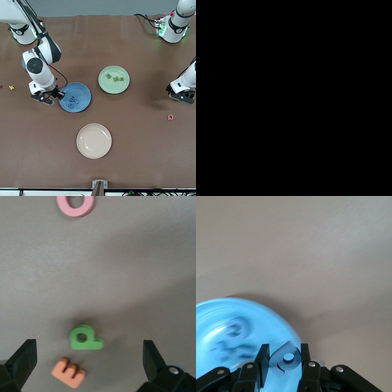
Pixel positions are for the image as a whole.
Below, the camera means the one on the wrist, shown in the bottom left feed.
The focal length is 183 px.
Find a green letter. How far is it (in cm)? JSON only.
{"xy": [85, 338], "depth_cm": 19.0}
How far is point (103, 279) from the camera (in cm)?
18.0
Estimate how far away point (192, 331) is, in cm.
18.1
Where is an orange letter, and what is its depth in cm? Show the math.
Pixel: (69, 373)
Opposite edges: (56, 364), (81, 382)
Size in pixels = √((81 - 56)² + (382 - 364)²) = 31 px
Physical size ≈ 3.3 cm
Distance from the camera = focal length · physical size / size in pixels = 183 · 3.3 / 31 = 19.5 cm
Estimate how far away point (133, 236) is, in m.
0.171
